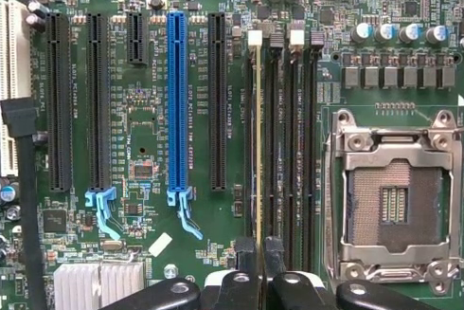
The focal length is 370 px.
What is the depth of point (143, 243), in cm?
20.2
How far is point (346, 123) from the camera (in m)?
0.201
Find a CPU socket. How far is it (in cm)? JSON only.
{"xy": [392, 185], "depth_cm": 20.2}
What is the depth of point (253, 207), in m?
0.200
